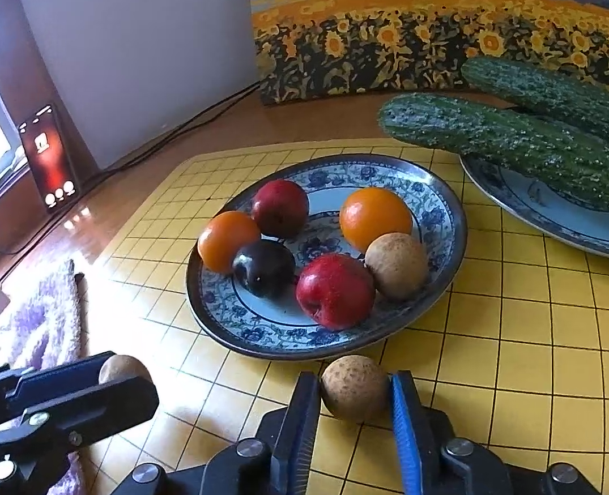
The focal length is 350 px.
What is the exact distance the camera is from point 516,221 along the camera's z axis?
165 millimetres

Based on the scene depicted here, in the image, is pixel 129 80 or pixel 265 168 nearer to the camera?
pixel 265 168

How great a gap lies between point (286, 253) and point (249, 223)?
3.2cm

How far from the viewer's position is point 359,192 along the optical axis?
160mm

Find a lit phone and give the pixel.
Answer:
(48, 156)

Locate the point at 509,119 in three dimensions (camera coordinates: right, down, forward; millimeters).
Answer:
(100, -69, 147)

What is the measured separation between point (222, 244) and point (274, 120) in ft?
0.810

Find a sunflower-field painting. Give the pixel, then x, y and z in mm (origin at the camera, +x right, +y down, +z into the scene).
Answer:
[456,5], at (145, -266, 281)

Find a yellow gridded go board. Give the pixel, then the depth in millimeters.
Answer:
[583, 376], 96 millimeters

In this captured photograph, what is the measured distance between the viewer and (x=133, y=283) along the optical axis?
0.736 ft

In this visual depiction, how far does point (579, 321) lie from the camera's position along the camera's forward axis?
11.3cm

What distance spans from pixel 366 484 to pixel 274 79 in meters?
0.425

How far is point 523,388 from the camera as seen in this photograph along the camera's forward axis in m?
0.104

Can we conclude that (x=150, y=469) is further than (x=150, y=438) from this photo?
No

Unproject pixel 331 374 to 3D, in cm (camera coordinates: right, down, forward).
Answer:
(0.9, 4.2, 11.1)

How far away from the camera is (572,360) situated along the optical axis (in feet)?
0.338

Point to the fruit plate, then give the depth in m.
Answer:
[436,229], 0.166 m

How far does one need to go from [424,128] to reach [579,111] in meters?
0.115

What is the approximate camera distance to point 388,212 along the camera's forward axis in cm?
14.9

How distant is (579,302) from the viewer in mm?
119

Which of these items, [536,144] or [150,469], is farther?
[536,144]
